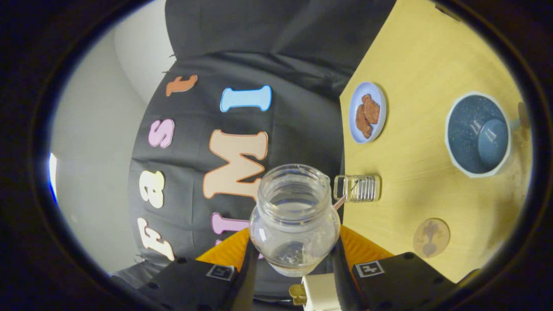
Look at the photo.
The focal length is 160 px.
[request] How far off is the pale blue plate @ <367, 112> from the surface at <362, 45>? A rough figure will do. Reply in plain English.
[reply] I'd say 72 centimeters.
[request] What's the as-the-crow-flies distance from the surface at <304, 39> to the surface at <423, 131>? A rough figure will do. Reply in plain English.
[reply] Estimated: 99 centimeters.
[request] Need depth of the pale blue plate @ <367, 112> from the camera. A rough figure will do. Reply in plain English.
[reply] Maybe 44 centimeters.
